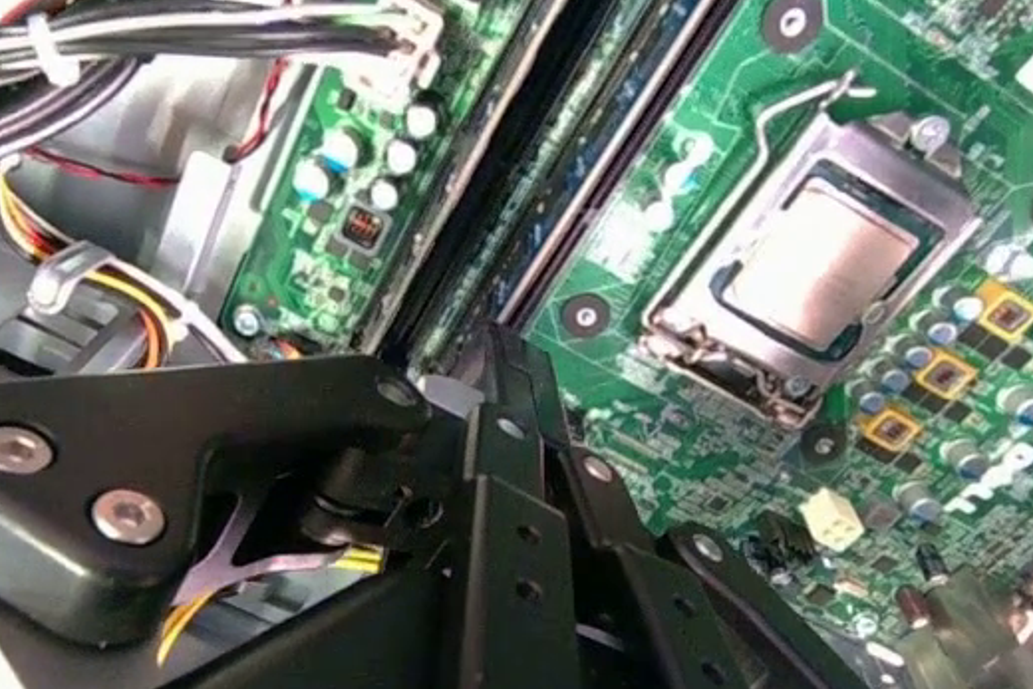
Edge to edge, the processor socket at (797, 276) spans 0.066 m.
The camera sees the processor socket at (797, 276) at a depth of 0.179 m.
